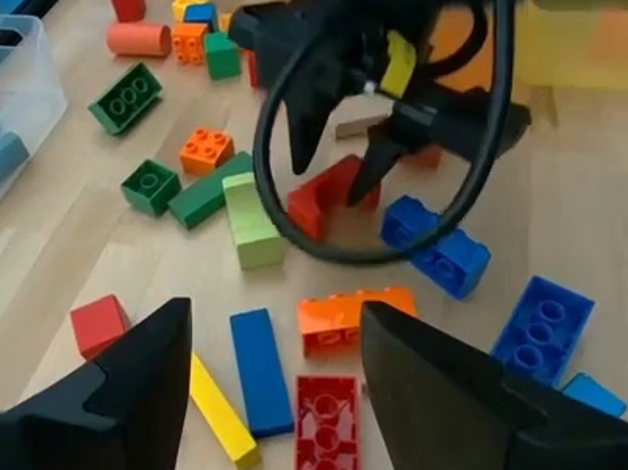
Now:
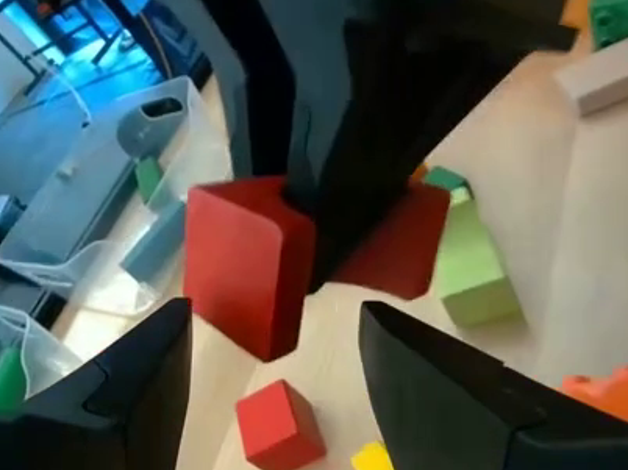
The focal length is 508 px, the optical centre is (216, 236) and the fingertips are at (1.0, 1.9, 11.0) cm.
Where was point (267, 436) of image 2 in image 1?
[98, 336]
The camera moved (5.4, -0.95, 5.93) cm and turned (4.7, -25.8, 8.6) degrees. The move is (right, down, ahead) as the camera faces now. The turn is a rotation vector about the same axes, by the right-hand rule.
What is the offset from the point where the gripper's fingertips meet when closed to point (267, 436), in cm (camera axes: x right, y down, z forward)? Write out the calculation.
Match in image 1: (98, 336)
Lens distortion: small
Without the rotation = (98, 336) rotated by (-4.7, 25.8, -8.6) degrees = (350, 381)
Parallax in x = 350 − 267 = 83 px
Pixels from centre = 350 − 216 = 134 px
Depth = (focal length × move right − pixels from centre × move ahead) ÷ parallax = (508 × 5.4 − 134 × 5.93) ÷ 83 = (2743.2 − 794.62) ÷ 83 = 1948.58 ÷ 83 = 23.5 cm
Right of the camera = (x − centre x) × depth ÷ focal length = (267 − 216) × 23.5 ÷ 508 = 2.4 cm
Down from the camera = (y − centre y) × depth ÷ focal length = (436 − 236) × 23.5 ÷ 508 = 9.3 cm
Offset = (right, down, depth) − fingertips = (2.4, 9.3, 23.5) − (1.0, 1.9, 11.0) = (1.4, 7.4, 12.5) cm
Between the fingers? no
